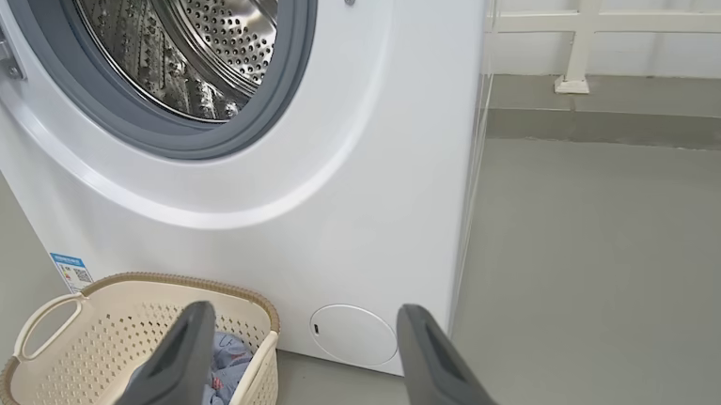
Which one is farther, camera-wise: the point at (713,349) or the point at (376,18)?
Answer: The point at (713,349) is the more distant one.
Which is nearer in depth, the point at (644,328) or the point at (621,93)?
Answer: It looks like the point at (644,328) is nearer.
Camera-wise, the point at (73,366) or the point at (211,1), which is closer?
Answer: The point at (73,366) is closest.
Where along the depth axis is the point at (218,179), counting from the camera? No need to be exact.
Answer: It's 0.48 meters away.
